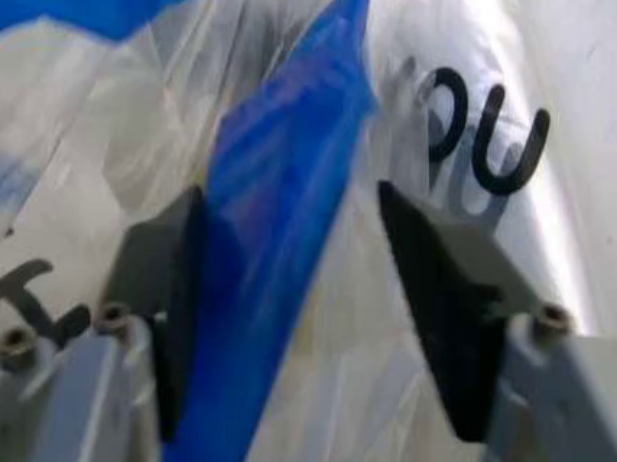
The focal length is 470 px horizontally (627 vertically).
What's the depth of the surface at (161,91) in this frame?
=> 24.7 centimetres
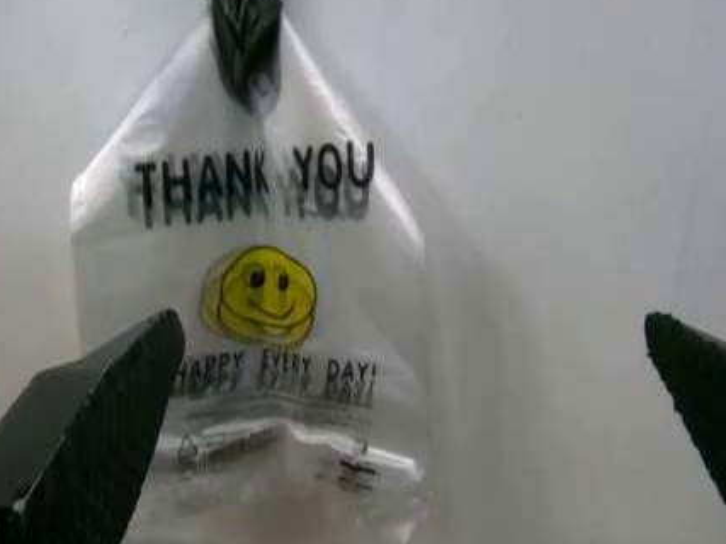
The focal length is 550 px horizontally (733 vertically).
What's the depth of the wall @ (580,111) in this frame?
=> 48.8 centimetres
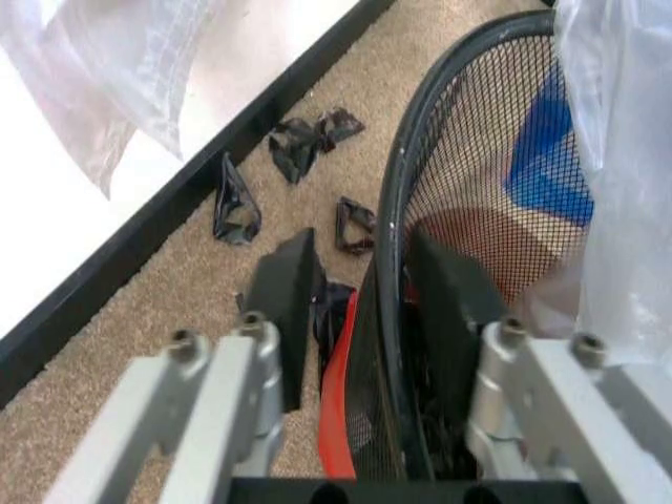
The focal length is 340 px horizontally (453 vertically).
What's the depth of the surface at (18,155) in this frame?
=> 19.1 centimetres
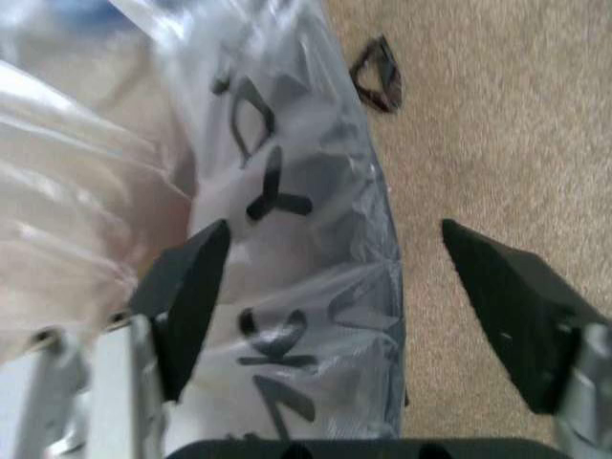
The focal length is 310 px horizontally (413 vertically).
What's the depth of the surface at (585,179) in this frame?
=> 30.1 centimetres
